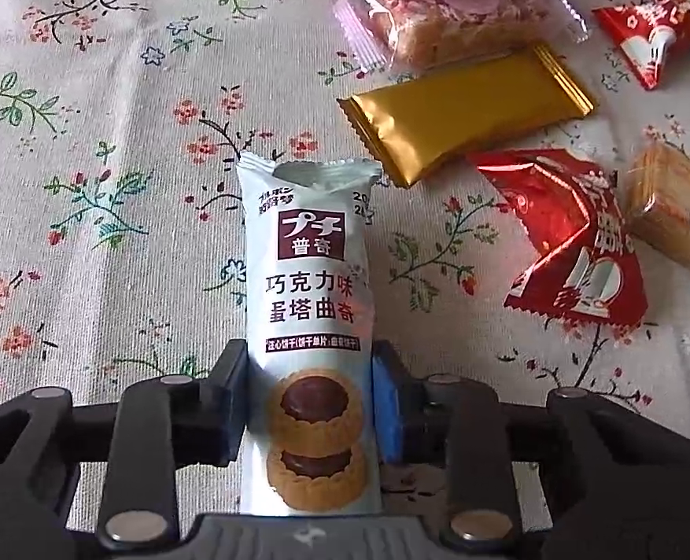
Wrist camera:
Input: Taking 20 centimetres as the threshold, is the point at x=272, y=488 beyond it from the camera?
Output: No.
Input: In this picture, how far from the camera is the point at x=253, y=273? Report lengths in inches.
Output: 5.7 inches.
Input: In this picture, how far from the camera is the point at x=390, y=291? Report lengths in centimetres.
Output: 18.2 centimetres.
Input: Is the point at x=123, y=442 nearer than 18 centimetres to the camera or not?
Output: Yes.
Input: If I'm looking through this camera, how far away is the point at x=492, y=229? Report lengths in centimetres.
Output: 19.6 centimetres.
